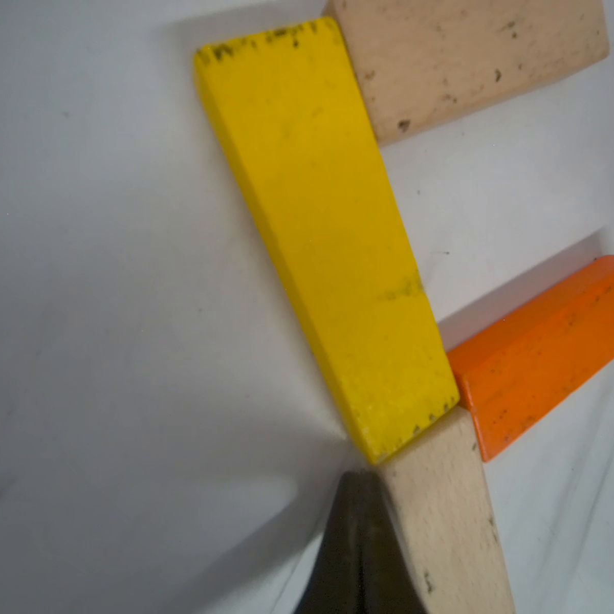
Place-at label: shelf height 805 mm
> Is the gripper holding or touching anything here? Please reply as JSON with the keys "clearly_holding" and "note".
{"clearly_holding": false, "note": "The dark gripper tip is right beside a plain wooden block and may be touching it, but it does not clearly hold anything."}
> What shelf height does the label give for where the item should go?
805 mm
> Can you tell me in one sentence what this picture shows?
A close-up of painted and plain wooden blocks arranged on a pale surface, with a dark gripper tip poking in from the bottom edge.
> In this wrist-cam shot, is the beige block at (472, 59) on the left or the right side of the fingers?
right
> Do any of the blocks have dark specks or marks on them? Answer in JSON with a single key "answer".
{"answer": "yes"}
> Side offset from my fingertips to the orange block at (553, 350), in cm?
right 6.0 cm
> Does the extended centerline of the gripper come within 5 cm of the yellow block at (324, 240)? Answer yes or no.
no
